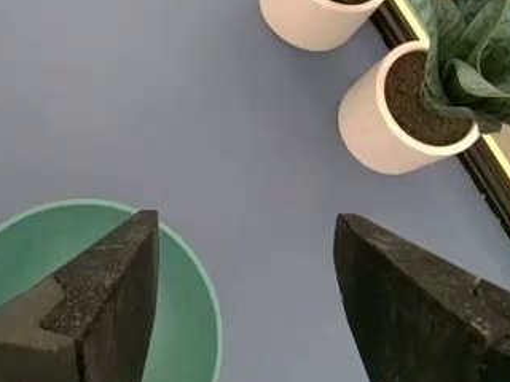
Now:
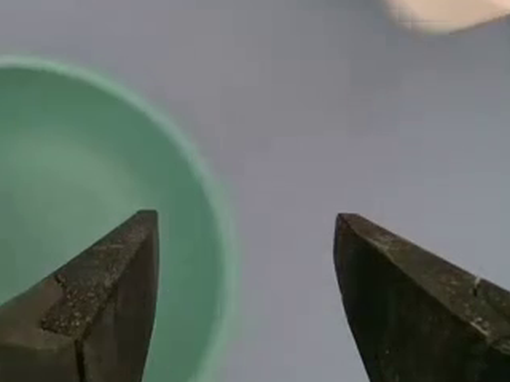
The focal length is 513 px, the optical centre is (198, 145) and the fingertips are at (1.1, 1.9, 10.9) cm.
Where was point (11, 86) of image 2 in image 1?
[81, 218]
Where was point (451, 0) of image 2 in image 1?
[392, 151]
